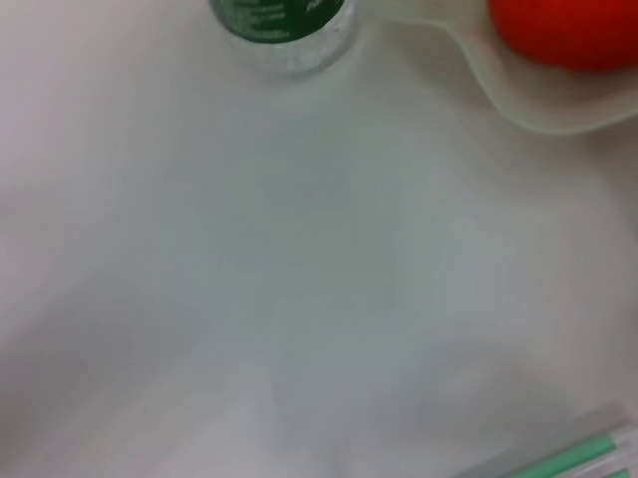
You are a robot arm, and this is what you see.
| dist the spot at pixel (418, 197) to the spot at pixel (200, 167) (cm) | 9.5 |
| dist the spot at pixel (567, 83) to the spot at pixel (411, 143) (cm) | 6.8 |
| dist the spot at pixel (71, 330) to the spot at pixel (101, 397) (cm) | 3.2 |
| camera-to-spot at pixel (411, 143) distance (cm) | 25.4 |
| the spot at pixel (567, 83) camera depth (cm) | 25.0 |
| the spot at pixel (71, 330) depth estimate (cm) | 25.0 |
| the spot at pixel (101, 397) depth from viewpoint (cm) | 24.1 |
